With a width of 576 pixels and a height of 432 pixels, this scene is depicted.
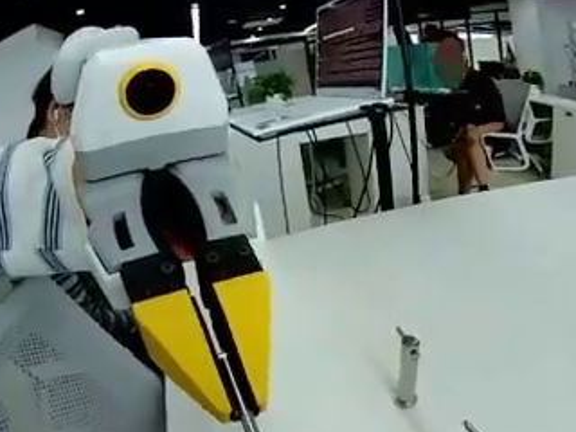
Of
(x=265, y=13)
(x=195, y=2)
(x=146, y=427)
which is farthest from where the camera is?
(x=265, y=13)

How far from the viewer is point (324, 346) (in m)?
0.35

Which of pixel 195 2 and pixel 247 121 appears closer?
pixel 247 121

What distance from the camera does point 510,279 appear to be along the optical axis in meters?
0.41

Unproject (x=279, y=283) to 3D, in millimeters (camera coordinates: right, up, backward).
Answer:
(-10, -84, -473)

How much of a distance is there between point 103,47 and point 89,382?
0.821ft

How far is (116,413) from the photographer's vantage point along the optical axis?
25.9 centimetres

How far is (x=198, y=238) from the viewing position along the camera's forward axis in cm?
16.3

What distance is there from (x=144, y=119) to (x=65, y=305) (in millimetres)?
216

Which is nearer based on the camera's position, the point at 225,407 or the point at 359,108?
the point at 225,407

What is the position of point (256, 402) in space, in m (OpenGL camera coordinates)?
(-0.009, -0.058, -0.109)

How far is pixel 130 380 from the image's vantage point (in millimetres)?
300

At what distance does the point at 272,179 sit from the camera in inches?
82.41

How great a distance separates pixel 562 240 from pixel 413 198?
5.360ft

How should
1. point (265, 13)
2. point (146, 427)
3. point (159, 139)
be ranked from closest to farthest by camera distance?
1. point (159, 139)
2. point (146, 427)
3. point (265, 13)

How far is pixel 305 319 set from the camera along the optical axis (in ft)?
1.29

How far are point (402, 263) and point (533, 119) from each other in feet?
10.86

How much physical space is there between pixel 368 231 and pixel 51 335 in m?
0.46

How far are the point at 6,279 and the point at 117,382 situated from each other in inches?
5.39

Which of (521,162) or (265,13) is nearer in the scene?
(521,162)

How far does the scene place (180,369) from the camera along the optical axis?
0.359 feet

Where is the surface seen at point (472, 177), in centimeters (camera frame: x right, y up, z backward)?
(111.3, 28.3, -212.6)

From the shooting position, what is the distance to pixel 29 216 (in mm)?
242
